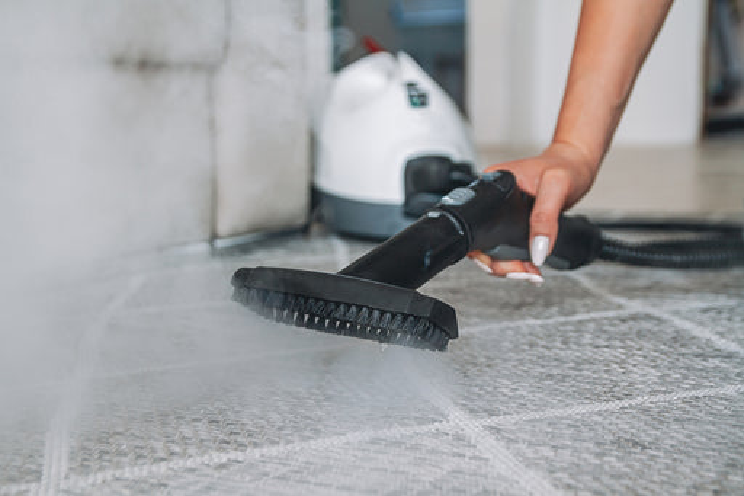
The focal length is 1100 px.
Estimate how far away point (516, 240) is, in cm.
117.2
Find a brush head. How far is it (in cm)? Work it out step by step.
Position in the image: (346, 307)
Endpoints: (233, 284), (457, 328)
Size in the image = sqrt((457 - 233)**2 + (328 - 284)**2) = 228 px
Actual size ~ 19.4 cm
Distance from the camera = focal length * actual size / size in the image = 1100 * 19.4 / 228 = 93.6 cm
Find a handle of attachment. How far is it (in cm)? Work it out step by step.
Position in the image: (510, 223)
Endpoints: (445, 197), (597, 255)
Size in the image = sqrt((597 - 445)**2 + (255 - 197)**2) = 163 px
Actual size ~ 17.0 cm
Distance from the camera = focal length * actual size / size in the image = 1100 * 17.0 / 163 = 114.7 cm
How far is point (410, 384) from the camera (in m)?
1.020
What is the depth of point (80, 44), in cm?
135.2
